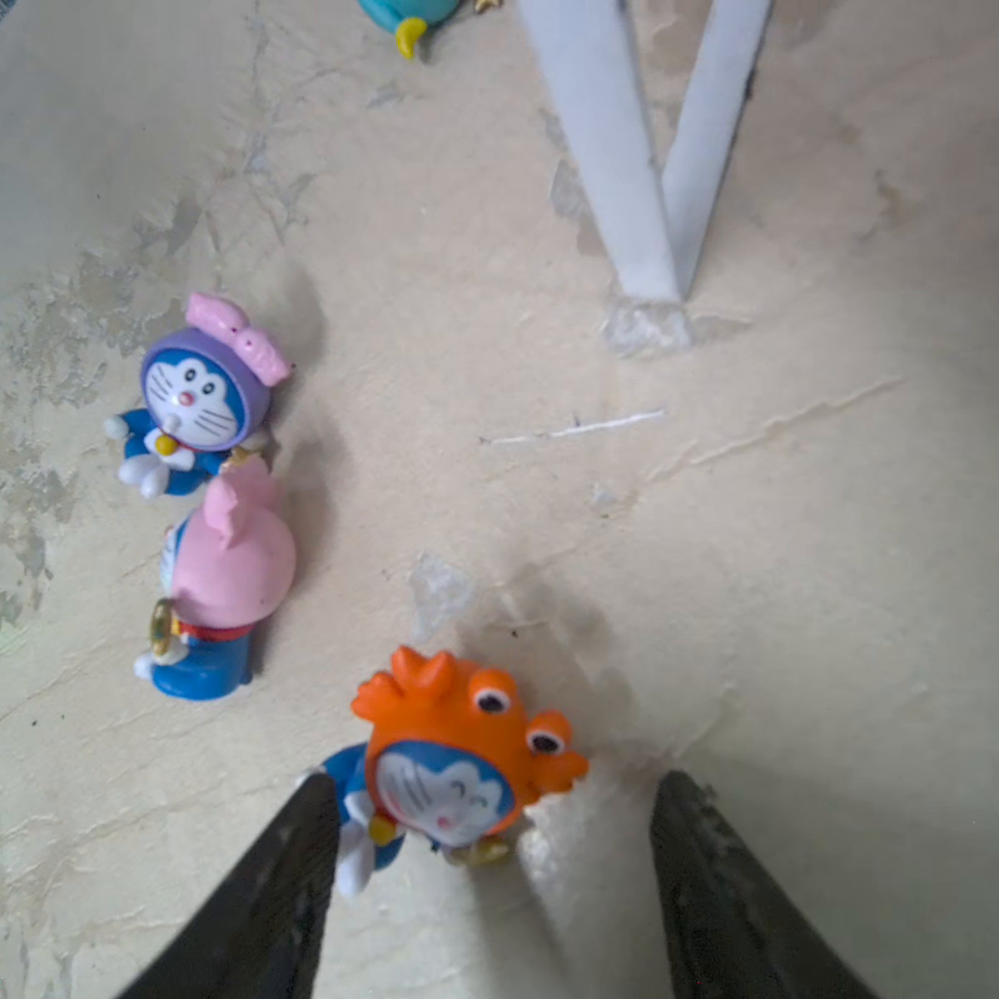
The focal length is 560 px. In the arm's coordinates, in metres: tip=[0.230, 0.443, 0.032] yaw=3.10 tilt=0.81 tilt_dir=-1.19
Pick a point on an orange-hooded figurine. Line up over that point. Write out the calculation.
Orange-hooded figurine: at (454, 771)
Where the gripper would land: (491, 812)
Offset right in the image: about -0.001 m
Offset up in the image: about 0.008 m
Image right, in the arm's axes = (cos(yaw), sin(yaw)) = (cos(3.10), sin(3.10)) = (-0.999, 0.042)
Image up, in the arm's axes = (-sin(yaw), cos(yaw)) = (-0.042, -0.999)
Move = offset right * image right + offset up * image up = -0.001 * (-0.999, 0.042) + 0.008 * (-0.042, -0.999) = (0.001, -0.008) m
New position = tip + move = (0.230, 0.443) + (0.001, -0.008) = (0.231, 0.435) m
Distance to move = sqrt(0.001^2 + (-0.008)^2) = 0.008 m
Lined up already (within 0.02 m)? 0.008 < 0.02, so yes
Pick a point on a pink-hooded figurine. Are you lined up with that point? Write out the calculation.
Pink-hooded figurine: at (226, 563)
Where the gripper would land: (491, 812)
Offset right in the image: about -0.058 m
Offset up in the image: about 0.042 m
Image right, in the arm's axes = (cos(yaw), sin(yaw)) = (cos(3.10), sin(3.10)) = (-0.999, 0.042)
Image up, in the arm's axes = (-sin(yaw), cos(yaw)) = (-0.042, -0.999)
Move = offset right * image right + offset up * image up = -0.058 * (-0.999, 0.042) + 0.042 * (-0.042, -0.999) = (0.056, -0.044) m
New position = tip + move = (0.230, 0.443) + (0.056, -0.044) = (0.286, 0.399) m
Distance to move = sqrt(0.056^2 + (-0.044)^2) = 0.071 m
Lined up (within 0.02 m)? 0.071 >= 0.02, so no
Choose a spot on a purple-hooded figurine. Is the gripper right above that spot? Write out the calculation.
Purple-hooded figurine: at (196, 398)
Where the gripper would land: (491, 812)
Offset right in the image: about -0.072 m
Offset up in the image: about 0.079 m
Image right, in the arm's axes = (cos(yaw), sin(yaw)) = (cos(3.10), sin(3.10)) = (-0.999, 0.042)
Image up, in the arm's axes = (-sin(yaw), cos(yaw)) = (-0.042, -0.999)
Move = offset right * image right + offset up * image up = -0.072 * (-0.999, 0.042) + 0.079 * (-0.042, -0.999) = (0.069, -0.082) m
New position = tip + move = (0.230, 0.443) + (0.069, -0.082) = (0.299, 0.361) m
Distance to move = sqrt(0.069^2 + (-0.082)^2) = 0.107 m
Lined up (within 0.02 m)? 0.107 >= 0.02, so no
